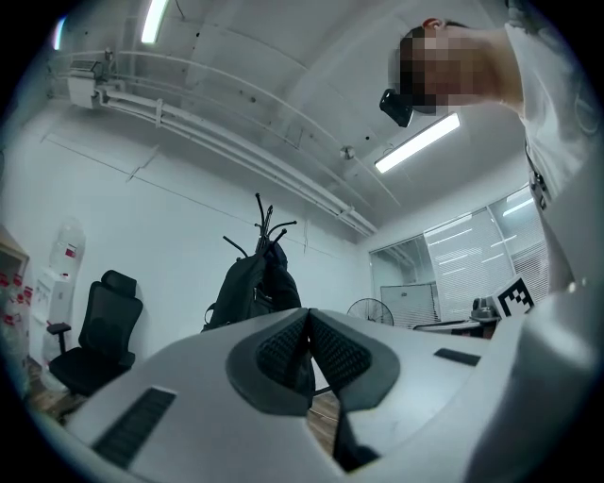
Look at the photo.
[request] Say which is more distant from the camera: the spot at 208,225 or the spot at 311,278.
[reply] The spot at 311,278
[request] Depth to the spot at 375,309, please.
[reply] 2.00 m
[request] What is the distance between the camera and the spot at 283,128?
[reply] 1.97 m
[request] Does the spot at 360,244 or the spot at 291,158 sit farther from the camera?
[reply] The spot at 360,244
